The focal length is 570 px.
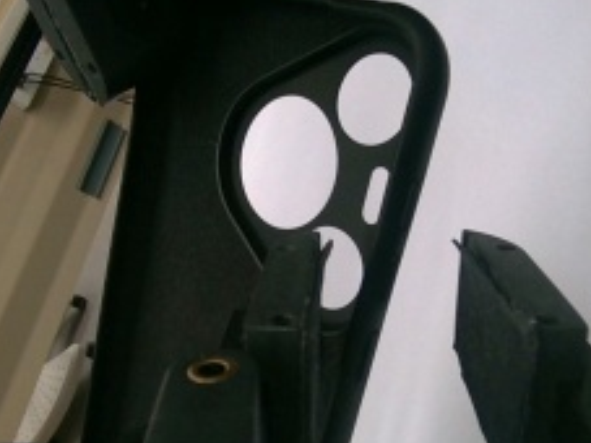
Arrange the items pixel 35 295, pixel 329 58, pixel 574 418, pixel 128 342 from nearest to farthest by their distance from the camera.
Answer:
pixel 574 418 → pixel 329 58 → pixel 128 342 → pixel 35 295

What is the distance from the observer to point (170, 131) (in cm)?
13.6

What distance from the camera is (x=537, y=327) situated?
6.8 cm

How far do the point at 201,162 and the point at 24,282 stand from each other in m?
1.42

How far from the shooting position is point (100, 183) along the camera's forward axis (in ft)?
5.06

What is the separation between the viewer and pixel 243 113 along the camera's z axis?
128 mm

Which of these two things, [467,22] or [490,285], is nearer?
[490,285]

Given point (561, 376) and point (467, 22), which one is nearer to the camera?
point (561, 376)

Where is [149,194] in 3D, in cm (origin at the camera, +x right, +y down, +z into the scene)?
(-3.5, -0.7, 14.0)

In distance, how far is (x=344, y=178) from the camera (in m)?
0.11

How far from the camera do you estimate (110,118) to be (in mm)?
1575

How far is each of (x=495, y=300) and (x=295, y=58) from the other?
0.220ft

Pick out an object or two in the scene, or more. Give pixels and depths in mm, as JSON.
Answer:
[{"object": "case", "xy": [199, 196], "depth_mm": 134}]

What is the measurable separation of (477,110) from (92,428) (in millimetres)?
255

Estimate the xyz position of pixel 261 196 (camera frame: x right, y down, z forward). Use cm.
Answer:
(-2.5, -1.9, 43.4)

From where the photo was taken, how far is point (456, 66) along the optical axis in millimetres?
343

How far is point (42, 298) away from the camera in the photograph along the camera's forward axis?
142.0 cm
